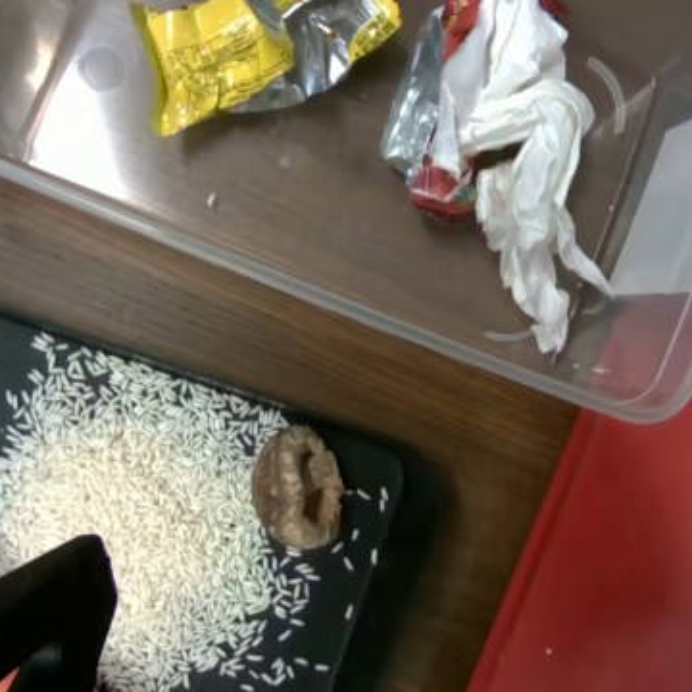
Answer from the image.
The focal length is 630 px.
If the robot kept only the right half of the image, would the yellow wrapper at column 220, row 54 still be visible?
=> No.
To push the red tray at column 664, row 487 aside, should the gripper travel along the left or right part of the frame?
=> Right.
